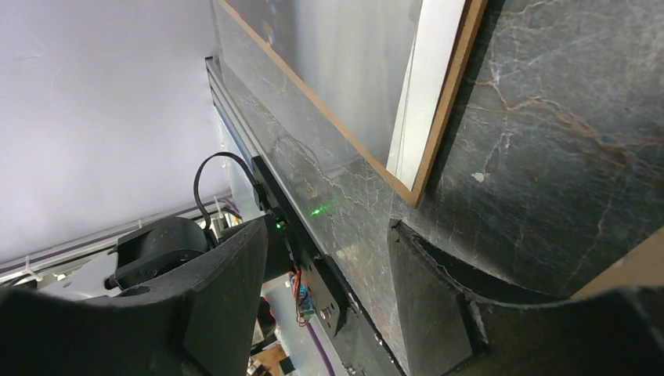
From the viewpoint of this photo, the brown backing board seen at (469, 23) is 94 mm away.
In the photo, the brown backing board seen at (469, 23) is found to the right of the gripper.
